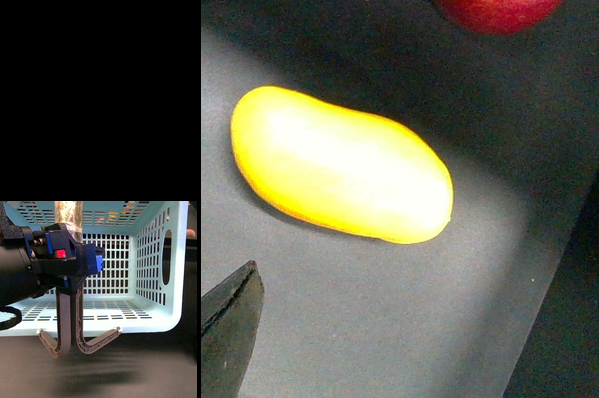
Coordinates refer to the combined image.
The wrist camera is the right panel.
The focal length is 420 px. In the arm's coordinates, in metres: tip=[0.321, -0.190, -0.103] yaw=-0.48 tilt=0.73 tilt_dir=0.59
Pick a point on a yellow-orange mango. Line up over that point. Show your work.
Yellow-orange mango: at (340, 166)
Going straight down, the gripper lands at: (299, 240)
Gap right in the picture: about 0.007 m
Gap up in the picture: about 0.036 m
Picture right, in the arm's axes = (cos(yaw), sin(yaw)) = (cos(-0.48), sin(-0.48)) = (0.887, -0.462)
Picture up, in the arm's axes = (-sin(yaw), cos(yaw)) = (0.462, 0.887)
Move = gap right * picture right + gap up * picture up = 0.007 * (0.887, -0.462) + 0.036 * (0.462, 0.887) = (0.023, 0.029) m
Goal = tip + move = (0.321, -0.190) + (0.023, 0.029) = (0.344, -0.161) m
Distance to move = sqrt(0.023^2 + 0.029^2) = 0.037 m
Already lined up (within 0.02 m)? 0.037 >= 0.02, so no
